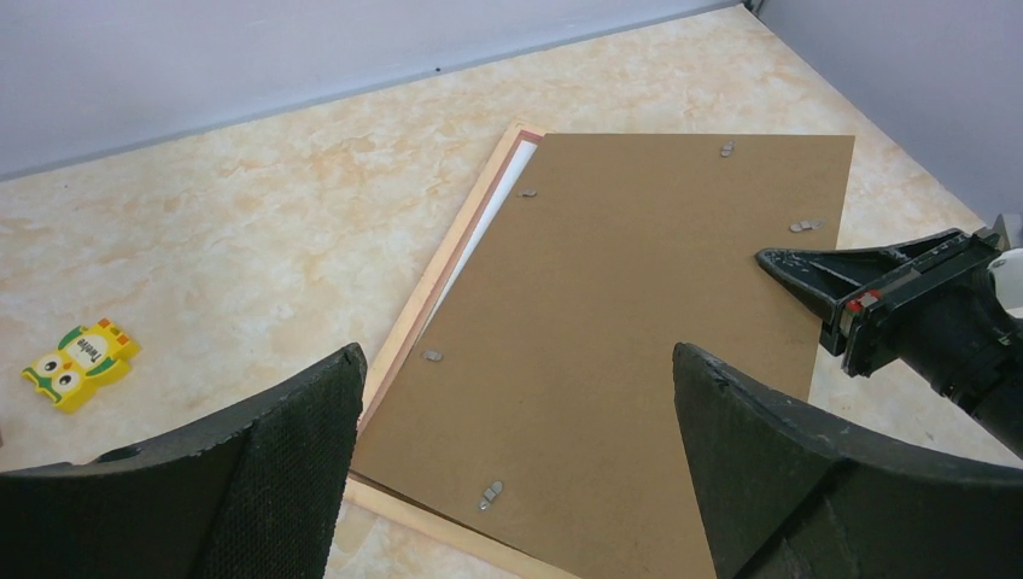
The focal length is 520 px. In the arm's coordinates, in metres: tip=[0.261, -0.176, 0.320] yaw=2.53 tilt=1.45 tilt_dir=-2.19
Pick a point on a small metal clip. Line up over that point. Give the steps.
Small metal clip: at (495, 487)
Going straight down, the gripper lands at: (486, 515)
Error right in the image ≈ 0.005 m
Error up in the image ≈ 0.018 m
Image right, in the arm's axes = (cos(yaw), sin(yaw)) = (cos(2.53), sin(2.53)) = (-0.819, 0.574)
Image up, in the arm's axes = (-sin(yaw), cos(yaw)) = (-0.574, -0.819)
Move = error right · image right + error up · image up = 0.005 · (-0.819, 0.574) + 0.018 · (-0.574, -0.819) = (-0.014, -0.012) m
New position = tip + move = (0.261, -0.176) + (-0.014, -0.012) = (0.247, -0.188) m
Length of the move = √((-0.014)² + (-0.012)²) = 0.018 m
Lined up to begin with (within 0.02 m)? 0.018 < 0.02, so yes
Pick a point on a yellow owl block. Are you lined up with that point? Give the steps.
Yellow owl block: at (87, 364)
Going straight down, the gripper lands at: (486, 515)
Error right in the image ≈ -0.325 m
Error up in the image ≈ 0.109 m
Image right, in the arm's axes = (cos(yaw), sin(yaw)) = (cos(2.53), sin(2.53)) = (-0.819, 0.574)
Image up, in the arm's axes = (-sin(yaw), cos(yaw)) = (-0.574, -0.819)
Move = error right · image right + error up · image up = -0.325 · (-0.819, 0.574) + 0.109 · (-0.574, -0.819) = (0.204, -0.276) m
New position = tip + move = (0.261, -0.176) + (0.204, -0.276) = (0.465, -0.452) m
Length of the move = √(0.204² + (-0.276)²) = 0.343 m
Lined up (within 0.02 m)? 0.343 ≥ 0.02, so no
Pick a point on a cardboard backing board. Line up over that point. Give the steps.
Cardboard backing board: at (608, 274)
Going straight down, the gripper lands at: (486, 515)
Error right in the image ≈ 0.093 m
Error up in the image ≈ 0.183 m
Image right, in the arm's axes = (cos(yaw), sin(yaw)) = (cos(2.53), sin(2.53)) = (-0.819, 0.574)
Image up, in the arm's axes = (-sin(yaw), cos(yaw)) = (-0.574, -0.819)
Move = error right · image right + error up · image up = 0.093 · (-0.819, 0.574) + 0.183 · (-0.574, -0.819) = (-0.181, -0.096) m
New position = tip + move = (0.261, -0.176) + (-0.181, -0.096) = (0.080, -0.272) m
Length of the move = √((-0.181)² + (-0.096)²) = 0.205 m
Lined up to begin with (within 0.02 m)? 0.205 ≥ 0.02, so no
